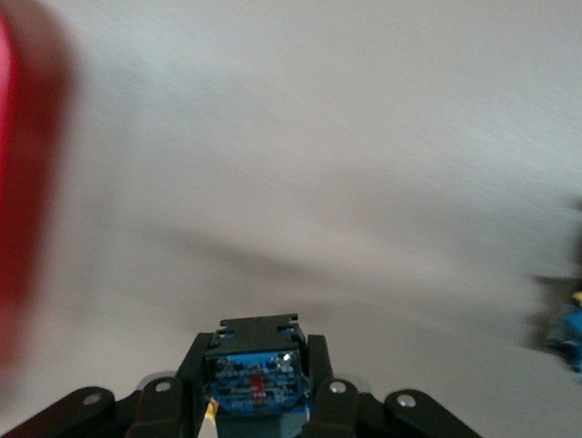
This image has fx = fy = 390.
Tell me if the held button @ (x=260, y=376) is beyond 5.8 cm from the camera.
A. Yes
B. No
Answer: A
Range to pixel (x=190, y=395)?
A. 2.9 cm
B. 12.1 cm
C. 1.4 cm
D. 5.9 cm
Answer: B
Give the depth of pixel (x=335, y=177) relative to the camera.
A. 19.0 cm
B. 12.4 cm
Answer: A
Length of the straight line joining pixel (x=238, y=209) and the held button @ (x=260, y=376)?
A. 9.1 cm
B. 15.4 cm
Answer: A
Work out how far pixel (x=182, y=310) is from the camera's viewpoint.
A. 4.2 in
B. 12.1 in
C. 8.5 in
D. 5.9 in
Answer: C
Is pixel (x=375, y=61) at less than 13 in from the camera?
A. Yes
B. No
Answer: A
